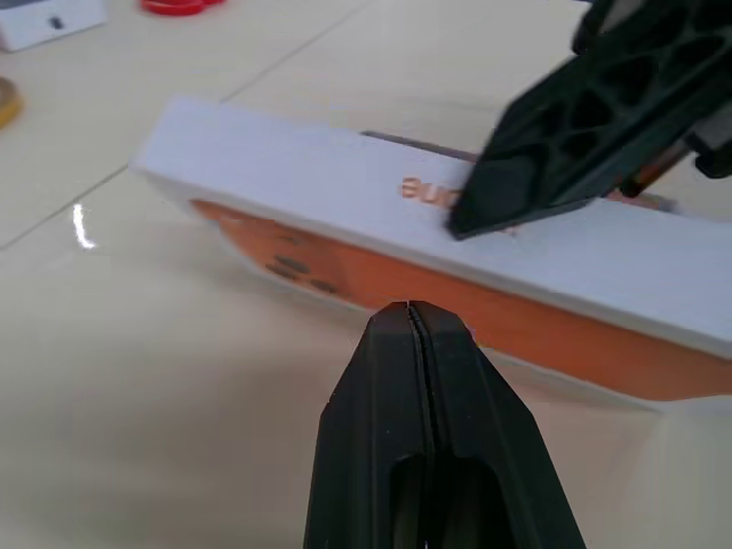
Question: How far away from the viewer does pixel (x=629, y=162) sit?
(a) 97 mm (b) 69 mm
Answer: a

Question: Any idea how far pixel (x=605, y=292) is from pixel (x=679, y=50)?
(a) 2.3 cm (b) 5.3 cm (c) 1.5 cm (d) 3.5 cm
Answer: b

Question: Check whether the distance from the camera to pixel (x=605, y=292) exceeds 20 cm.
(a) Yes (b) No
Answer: b

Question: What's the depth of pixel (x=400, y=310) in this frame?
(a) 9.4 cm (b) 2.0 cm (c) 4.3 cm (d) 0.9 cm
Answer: a

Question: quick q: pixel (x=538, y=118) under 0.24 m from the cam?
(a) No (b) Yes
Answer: b

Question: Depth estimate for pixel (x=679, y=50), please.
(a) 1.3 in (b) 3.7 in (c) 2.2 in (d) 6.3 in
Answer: b

